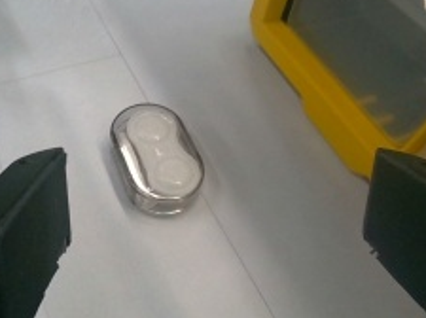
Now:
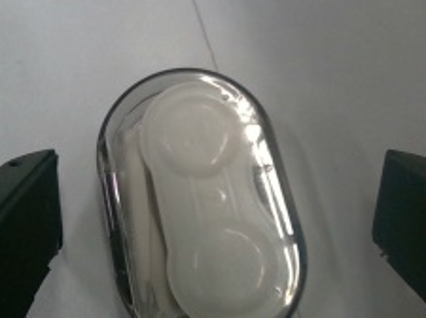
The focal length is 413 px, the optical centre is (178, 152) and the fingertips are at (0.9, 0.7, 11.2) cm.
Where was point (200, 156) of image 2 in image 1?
[154, 136]
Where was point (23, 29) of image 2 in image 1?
[56, 100]
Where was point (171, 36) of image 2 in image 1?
[130, 99]
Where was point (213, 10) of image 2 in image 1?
[148, 88]
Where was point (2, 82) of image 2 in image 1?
[49, 123]
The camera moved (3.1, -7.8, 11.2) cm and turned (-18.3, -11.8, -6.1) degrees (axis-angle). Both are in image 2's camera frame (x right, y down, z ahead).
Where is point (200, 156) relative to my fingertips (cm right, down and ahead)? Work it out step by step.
Same point in image 1: (154, 136)
Lens distortion: small
Without the rotation = (154, 136) rotated by (18.3, 11.8, 6.1) degrees = (251, -2)
Disparity in y = -2 - 156 = -158 px
Pixels from centre = -2 - 152 = -154 px
Depth = (focal length * move down - pixels from centre * move ahead) / disparity = (413 * (-7.8) - (-154) * 11.2) / (-158) = (-3221.4 - (-1724.8)) / (-158) = -1496.6 / (-158) = 9.5 cm
Right of the camera = (x - centre x) * depth / focal length = (200 - 178) * 9.5 / 413 = 0.5 cm
Down from the camera = (y - centre y) * depth / focal length = (156 - 152) * 9.5 / 413 = 0.1 cm
From the fingertips = (right, down, depth) - fingertips = (0.5, 0.1, 9.5) - (0.9, 0.7, 11.2) = (-0.4, -0.6, -1.7) cm
Between the fingers? maybe
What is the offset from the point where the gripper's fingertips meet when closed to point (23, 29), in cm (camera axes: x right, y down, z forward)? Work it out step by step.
Same point in image 1: (56, 100)
Lens distortion: small
Without the rotation = (56, 100) rotated by (18.3, 11.8, 6.1) degrees = (151, -49)
Disparity in x = 151 - 23 = 128 px
Pixels from centre = 151 - 178 = -27 px
Depth = (focal length * move right - pixels from centre * move ahead) / disparity = (413 * 3.1 - (-27) * 11.2) / 128 = (1280.3 - (-302.4)) / 128 = 1582.7 / 128 = 12.4 cm
Right of the camera = (x - centre x) * depth / focal length = (23 - 178) * 12.4 / 413 = -4.7 cm
Down from the camera = (y - centre y) * depth / focal length = (29 - 152) * 12.4 / 413 = -3.7 cm
From the fingertips = (right, down, depth) - fingertips = (-4.7, -3.7, 12.4) - (0.9, 0.7, 11.2) = (-5.6, -4.4, 1.2) cm
Between the fingers? no
